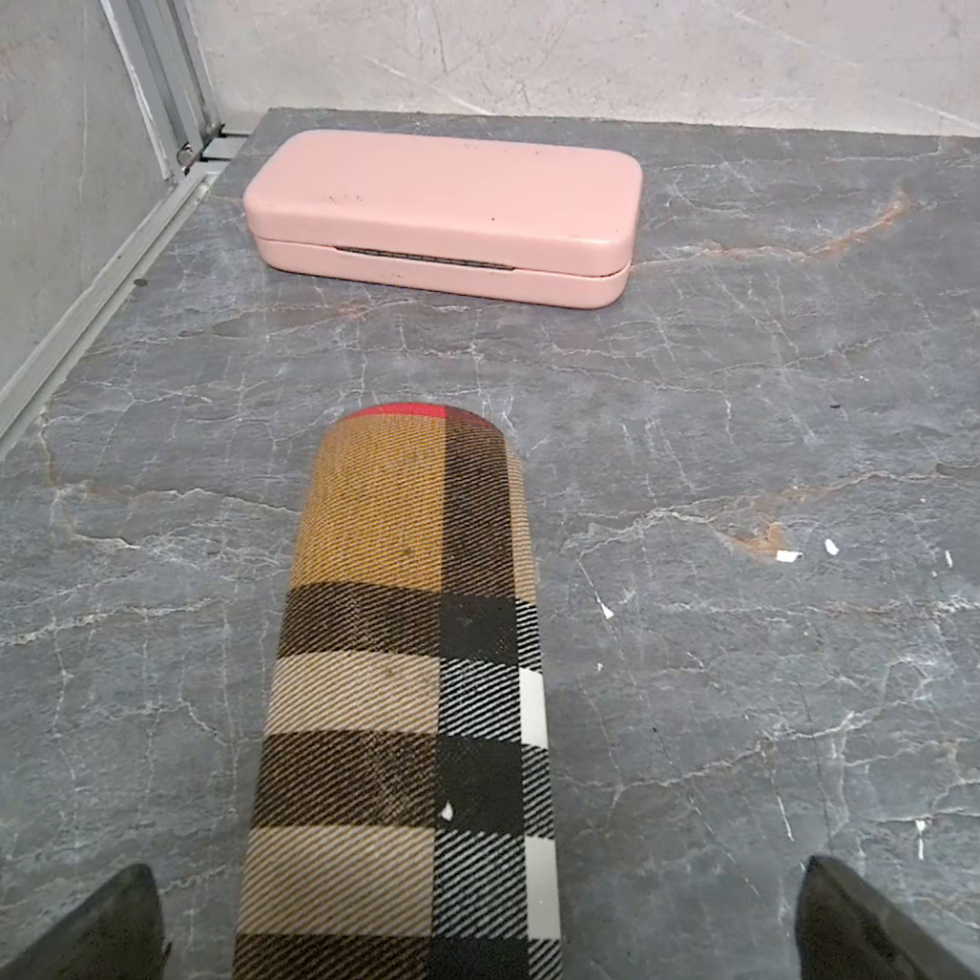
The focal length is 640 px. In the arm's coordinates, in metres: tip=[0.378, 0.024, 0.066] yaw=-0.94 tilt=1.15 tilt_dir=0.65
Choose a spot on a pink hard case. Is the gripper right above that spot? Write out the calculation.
Pink hard case: at (444, 214)
Spot straight below the gripper: (482, 930)
Offset right in the picture ≈ -0.014 m
Offset up in the picture ≈ 0.230 m
Picture right, in the arm's axes = (cos(yaw), sin(yaw)) = (cos(-0.94), sin(-0.94)) = (0.590, -0.808)
Picture up, in the arm's axes = (-sin(yaw), cos(yaw)) = (0.808, 0.590)
Move = offset right · picture right + offset up · picture up = -0.014 · (0.590, -0.808) + 0.230 · (0.808, 0.590) = (0.178, 0.147) m
Goal = tip + move = (0.378, 0.024) + (0.178, 0.147) = (0.556, 0.171) m
Length of the move = √(0.178² + 0.147²) = 0.231 m
Lined up (within 0.02 m)? 0.231 ≥ 0.02, so no
